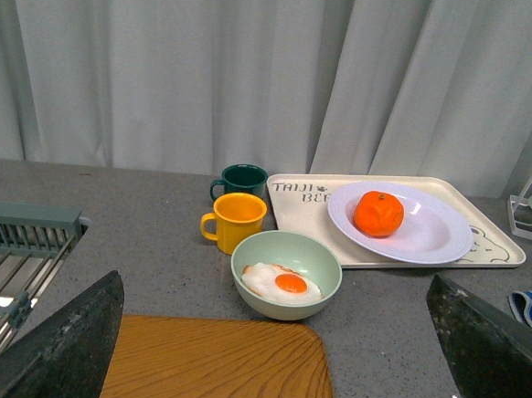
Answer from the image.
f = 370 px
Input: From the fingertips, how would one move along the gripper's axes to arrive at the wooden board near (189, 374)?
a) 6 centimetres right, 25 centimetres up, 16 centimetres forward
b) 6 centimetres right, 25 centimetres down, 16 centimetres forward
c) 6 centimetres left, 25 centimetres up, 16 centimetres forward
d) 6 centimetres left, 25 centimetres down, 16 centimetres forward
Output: d) 6 centimetres left, 25 centimetres down, 16 centimetres forward
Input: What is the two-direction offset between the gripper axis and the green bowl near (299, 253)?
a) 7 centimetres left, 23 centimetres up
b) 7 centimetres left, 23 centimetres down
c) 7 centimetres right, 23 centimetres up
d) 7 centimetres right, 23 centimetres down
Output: d) 7 centimetres right, 23 centimetres down
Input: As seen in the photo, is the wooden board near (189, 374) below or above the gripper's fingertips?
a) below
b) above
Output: a) below
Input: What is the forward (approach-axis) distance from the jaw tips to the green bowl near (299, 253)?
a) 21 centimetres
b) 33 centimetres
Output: b) 33 centimetres
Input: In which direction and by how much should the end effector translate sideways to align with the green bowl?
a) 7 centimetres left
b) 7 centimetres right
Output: b) 7 centimetres right
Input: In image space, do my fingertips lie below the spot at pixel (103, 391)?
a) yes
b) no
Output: b) no
